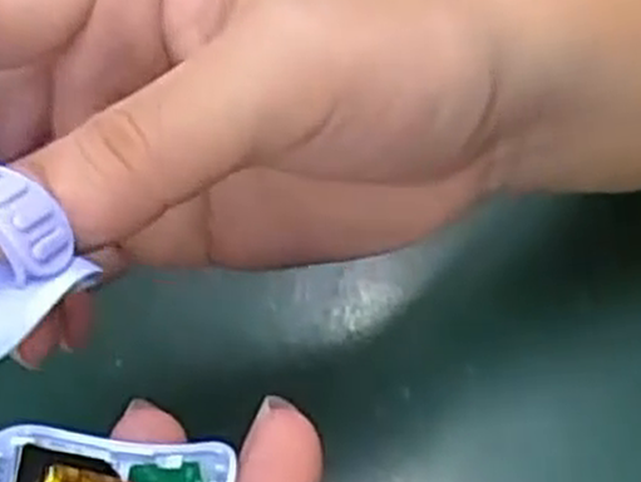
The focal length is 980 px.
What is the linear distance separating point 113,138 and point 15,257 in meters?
0.029

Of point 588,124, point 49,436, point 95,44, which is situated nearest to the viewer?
point 49,436

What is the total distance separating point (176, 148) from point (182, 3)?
0.036 meters

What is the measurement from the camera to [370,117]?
187 mm

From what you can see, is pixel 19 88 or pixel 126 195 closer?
pixel 126 195

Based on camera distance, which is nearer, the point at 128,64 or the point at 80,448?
the point at 80,448

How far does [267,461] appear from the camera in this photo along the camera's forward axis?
16.1 cm

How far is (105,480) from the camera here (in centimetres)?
16.4

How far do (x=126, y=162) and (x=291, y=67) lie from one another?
0.034m

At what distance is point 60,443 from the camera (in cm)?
16.6

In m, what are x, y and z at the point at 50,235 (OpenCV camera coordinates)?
(-0.046, -0.001, 0.165)

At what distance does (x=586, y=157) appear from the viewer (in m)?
0.255

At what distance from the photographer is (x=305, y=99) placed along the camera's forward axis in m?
0.178

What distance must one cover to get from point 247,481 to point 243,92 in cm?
6.7

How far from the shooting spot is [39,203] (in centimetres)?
16.7

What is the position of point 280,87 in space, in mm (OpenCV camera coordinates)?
(-7, -28, 176)

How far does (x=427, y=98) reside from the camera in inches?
7.60

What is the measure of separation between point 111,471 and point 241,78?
72mm

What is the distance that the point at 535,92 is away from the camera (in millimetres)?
223

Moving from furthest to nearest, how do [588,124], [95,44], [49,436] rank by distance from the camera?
[588,124] → [95,44] → [49,436]

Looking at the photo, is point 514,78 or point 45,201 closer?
point 45,201

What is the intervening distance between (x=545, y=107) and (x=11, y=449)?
14.1cm

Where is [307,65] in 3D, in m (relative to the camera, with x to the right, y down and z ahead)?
(-0.002, -0.032, 0.177)
